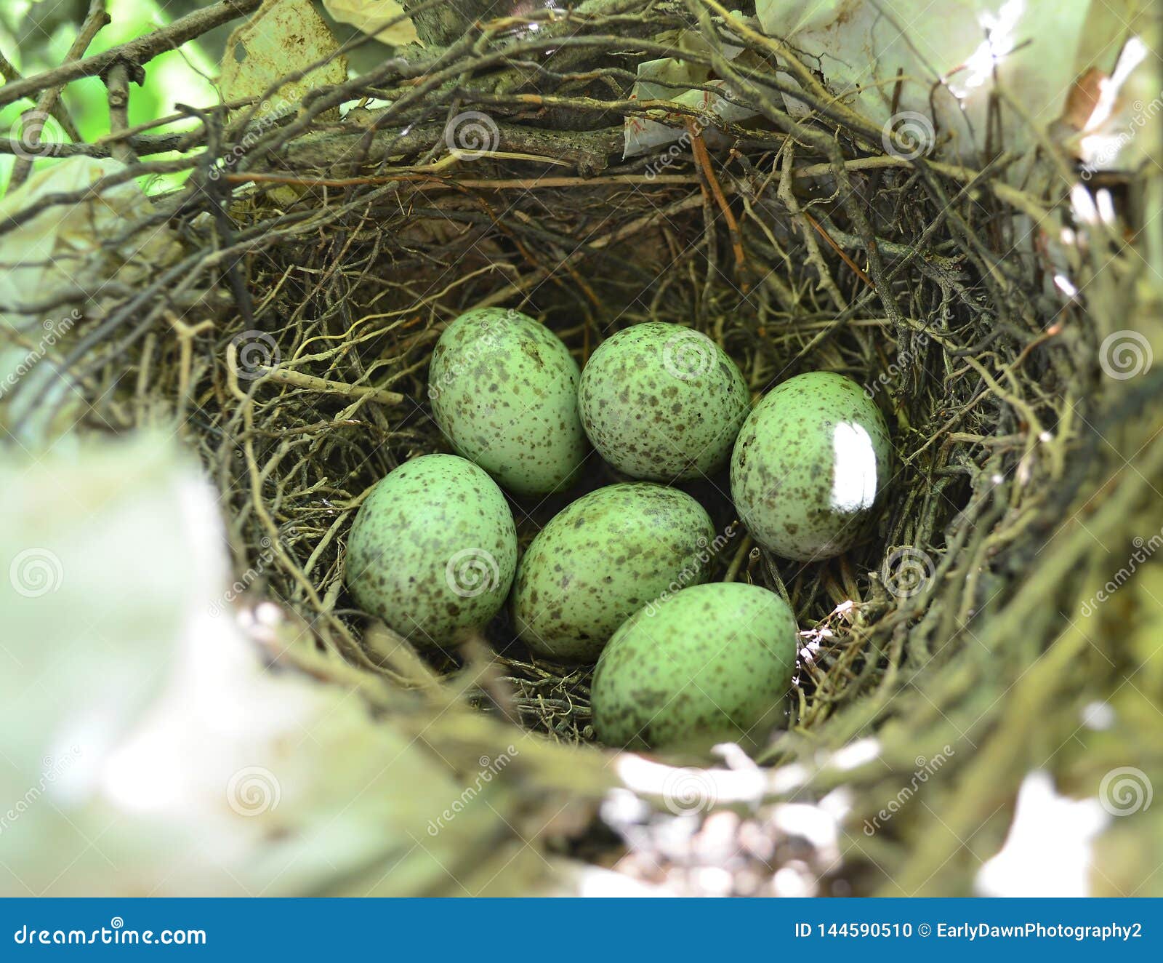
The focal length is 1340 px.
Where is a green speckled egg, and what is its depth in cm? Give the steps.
Pixel: (606, 565)
Edges: (517, 630), (697, 502)
Size in pixels = √((697 − 517)² + (630 − 502)²) = 221 px
Real size ≈ 2.7 cm
Depth = focal length × real size / size in pixels = 1340 × 2.7 / 221 = 16.4 cm
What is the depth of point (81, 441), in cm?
14.0
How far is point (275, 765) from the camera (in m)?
0.128
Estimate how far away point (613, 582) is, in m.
0.162
